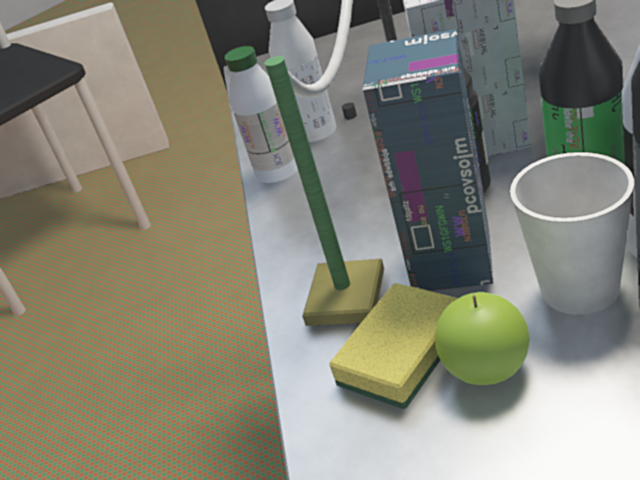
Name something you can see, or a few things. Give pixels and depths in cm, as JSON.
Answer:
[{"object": "sponge", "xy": [392, 347], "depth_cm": 61.7}]

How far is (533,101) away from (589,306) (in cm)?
33.7

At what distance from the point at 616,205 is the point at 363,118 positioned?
436 millimetres

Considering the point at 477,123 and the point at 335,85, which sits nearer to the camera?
the point at 477,123

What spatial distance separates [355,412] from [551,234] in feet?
0.62

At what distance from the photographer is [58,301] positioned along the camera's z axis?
2.02 m

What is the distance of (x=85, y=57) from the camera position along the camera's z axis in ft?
7.66

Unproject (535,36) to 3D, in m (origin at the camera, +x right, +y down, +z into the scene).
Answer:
(0.260, -0.246, 1.017)

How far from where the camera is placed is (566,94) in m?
0.65

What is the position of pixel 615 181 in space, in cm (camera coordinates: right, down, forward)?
(21.5, -4.3, 61.1)

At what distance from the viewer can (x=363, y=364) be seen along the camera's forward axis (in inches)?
24.03

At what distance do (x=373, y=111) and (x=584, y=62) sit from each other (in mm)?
170

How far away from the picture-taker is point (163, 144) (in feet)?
8.26

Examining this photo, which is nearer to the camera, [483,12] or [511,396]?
[511,396]

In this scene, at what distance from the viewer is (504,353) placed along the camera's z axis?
22.19 inches

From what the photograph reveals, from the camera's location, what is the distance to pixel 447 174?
0.62m

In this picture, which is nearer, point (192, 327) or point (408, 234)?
point (408, 234)

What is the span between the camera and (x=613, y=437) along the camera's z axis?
0.54 m
